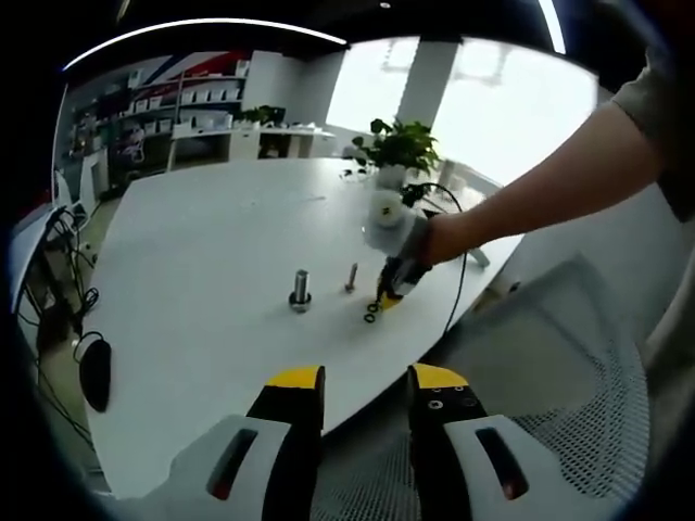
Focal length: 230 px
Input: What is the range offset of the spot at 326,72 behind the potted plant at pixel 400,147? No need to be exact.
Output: 256 cm.
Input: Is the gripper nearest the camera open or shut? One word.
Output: Open
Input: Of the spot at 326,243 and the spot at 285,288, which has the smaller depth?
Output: The spot at 285,288.
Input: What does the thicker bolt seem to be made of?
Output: Shiny metal
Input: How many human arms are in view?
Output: Just one
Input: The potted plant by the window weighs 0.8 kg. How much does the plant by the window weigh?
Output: The plant by the window weighs 0.8 kg.
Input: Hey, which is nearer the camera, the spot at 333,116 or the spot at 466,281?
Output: The spot at 466,281.
